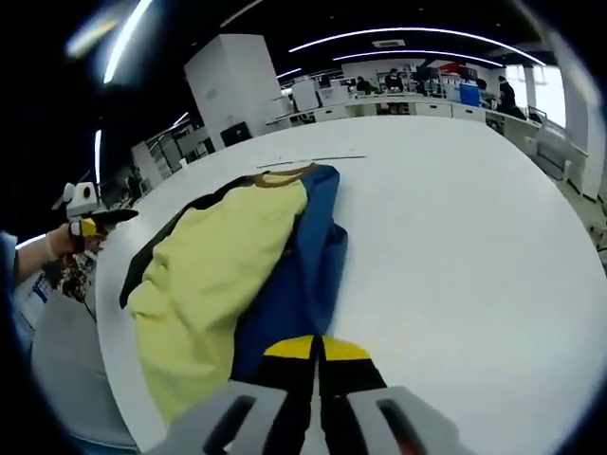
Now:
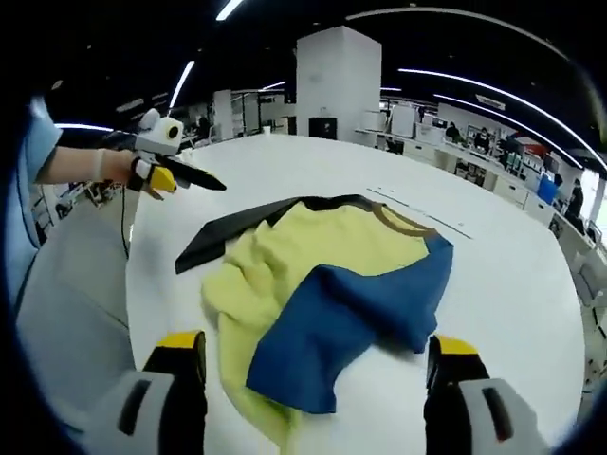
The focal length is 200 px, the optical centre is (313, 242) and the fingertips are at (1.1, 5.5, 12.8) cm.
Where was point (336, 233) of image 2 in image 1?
[220, 217]
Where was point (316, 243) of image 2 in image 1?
[202, 233]
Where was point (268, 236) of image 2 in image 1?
[163, 244]
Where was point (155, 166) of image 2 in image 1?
[81, 221]
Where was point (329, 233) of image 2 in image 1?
[214, 220]
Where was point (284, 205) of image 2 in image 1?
[177, 216]
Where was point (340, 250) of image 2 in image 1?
[222, 228]
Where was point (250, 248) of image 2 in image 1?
[155, 260]
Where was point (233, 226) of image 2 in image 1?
[148, 251]
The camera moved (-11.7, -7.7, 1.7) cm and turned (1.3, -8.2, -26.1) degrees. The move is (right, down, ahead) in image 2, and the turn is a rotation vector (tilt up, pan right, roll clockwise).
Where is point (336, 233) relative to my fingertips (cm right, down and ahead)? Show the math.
Match in image 1: (220, 217)
Lens distortion: too large to triangulate
Depth by eye ≈ 31.3 cm
Right of the camera = (x - centre x) × depth / focal length = (336 - 313) × 31.3 / 200 = 3.6 cm
Down from the camera = (y - centre y) × depth / focal length = (233 - 242) × 31.3 / 200 = -1.4 cm
From the fingertips = (right, down, depth) - fingertips = (3.6, -1.4, 31.3) - (1.1, 5.5, 12.8) = (2.5, -6.9, 18.5) cm
Would the fingertips close on that exact spot? no
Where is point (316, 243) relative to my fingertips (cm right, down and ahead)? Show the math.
Match in image 1: (202, 233)
Lens distortion: too large to triangulate
Depth by eye ≈ 28.8 cm
Right of the camera = (x - centre x) × depth / focal length = (316 - 313) × 28.8 / 200 = 0.4 cm
Down from the camera = (y - centre y) × depth / focal length = (243 - 242) × 28.8 / 200 = 0.1 cm
From the fingertips = (right, down, depth) - fingertips = (0.4, 0.1, 28.8) - (1.1, 5.5, 12.8) = (-0.7, -5.4, 16.0) cm
Would the fingertips close on that exact spot? no
